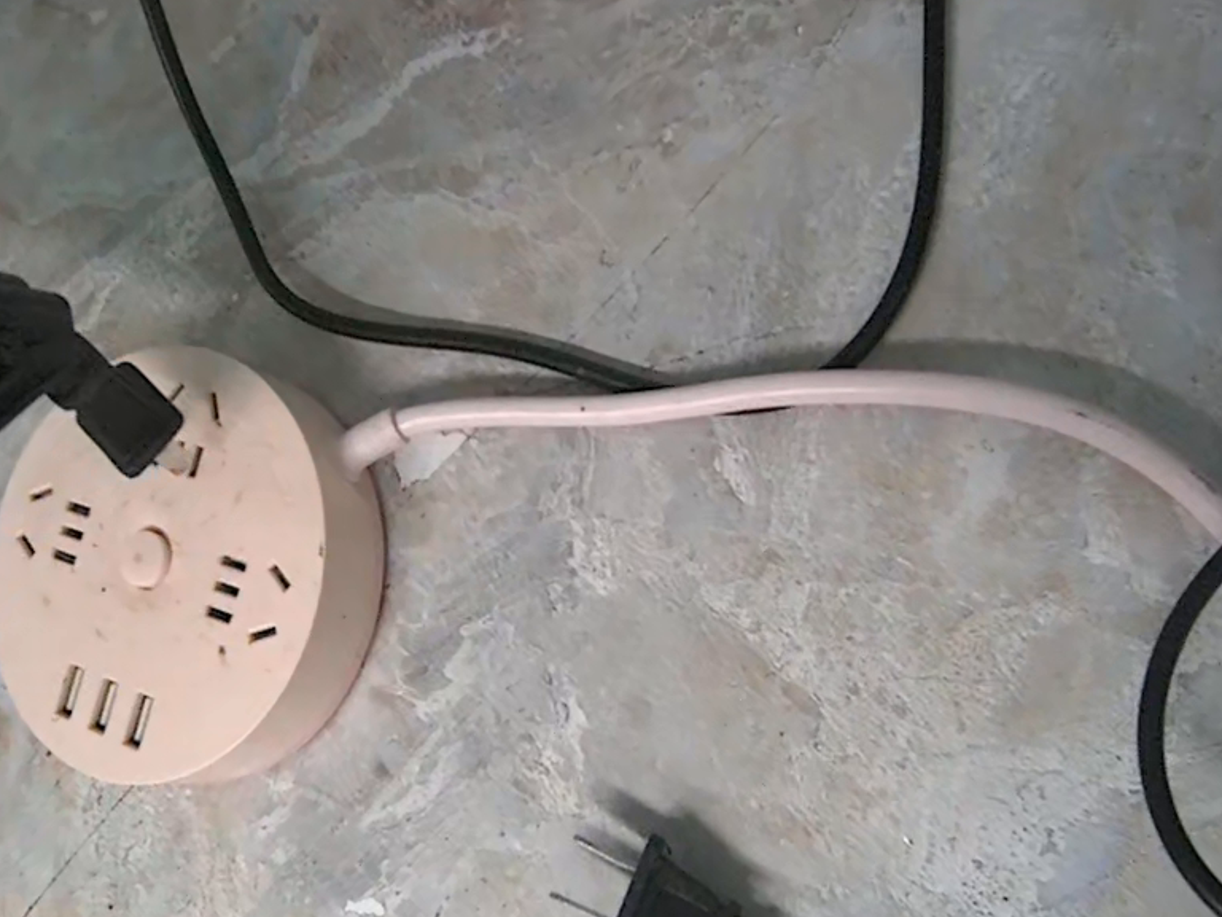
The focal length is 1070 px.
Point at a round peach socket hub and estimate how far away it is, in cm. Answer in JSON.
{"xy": [190, 588], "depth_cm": 27.5}
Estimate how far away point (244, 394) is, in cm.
27.7
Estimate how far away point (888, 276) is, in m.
0.256
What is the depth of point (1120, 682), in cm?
22.9
